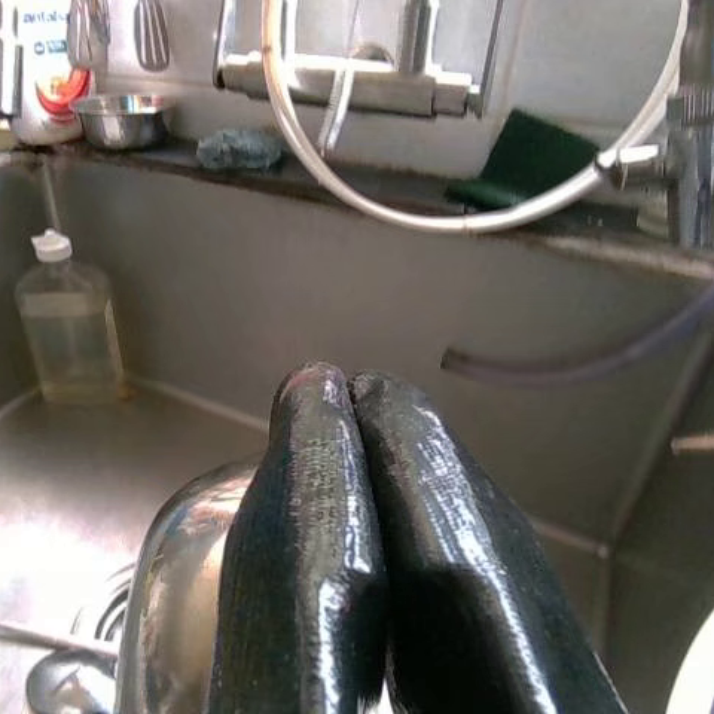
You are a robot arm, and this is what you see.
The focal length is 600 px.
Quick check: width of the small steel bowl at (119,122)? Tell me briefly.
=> The small steel bowl at (119,122): about 7 cm.
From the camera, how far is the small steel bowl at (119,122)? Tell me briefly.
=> Maybe 48 cm.
